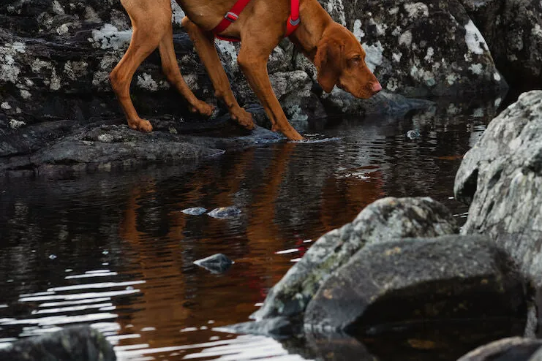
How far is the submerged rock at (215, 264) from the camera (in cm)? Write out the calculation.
Opposite edges: (192, 262), (233, 263)
Physical size ≈ 23.0 cm
Size in pixels = √((233 - 192)² + (263 - 262)²) = 41 px
Focal length ≈ 1840 px
Distance = focal length · physical size / size in pixels = 1840 · 23.0 / 41 = 1032.2 cm
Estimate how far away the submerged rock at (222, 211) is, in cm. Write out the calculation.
Opposite edges: (207, 215), (241, 210)
Physical size ≈ 24.8 cm
Size in pixels = √((241 - 207)² + (215 - 210)²) = 34 px
Distance = focal length · physical size / size in pixels = 1840 · 24.8 / 34 = 1342.1 cm
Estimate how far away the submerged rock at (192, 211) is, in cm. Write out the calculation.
Opposite edges: (180, 211), (207, 211)
Physical size ≈ 19.9 cm
Size in pixels = 207 - 180 = 27 px
Distance = focal length · physical size / size in pixels = 1840 · 19.9 / 27 = 1356.1 cm
